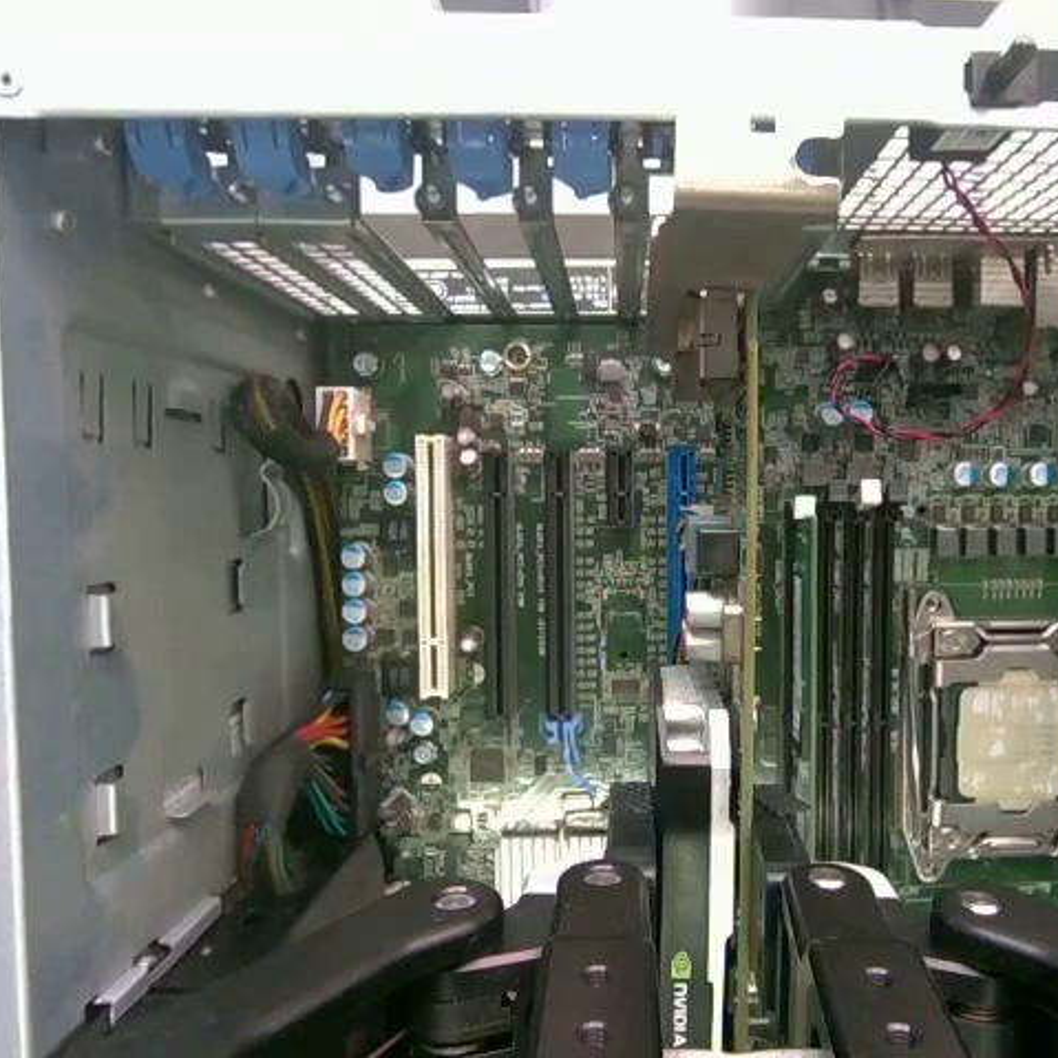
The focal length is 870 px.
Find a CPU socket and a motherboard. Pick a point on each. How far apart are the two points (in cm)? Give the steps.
CPU socket: at (1010, 754), depth: about 29.7 cm
Motherboard: at (972, 721), depth: about 29.6 cm
Gap across the image: about 1.8 cm
Depth gap = 29.7 - 29.6 = 0.1 cm
Total distance = sqrt(gap across the image^2 + depth gap^2) = sqrt(1.8^2 + 0.1^2) = 1.8 cm
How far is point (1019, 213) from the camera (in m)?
0.237
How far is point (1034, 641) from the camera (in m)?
0.299
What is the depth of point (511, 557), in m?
0.292
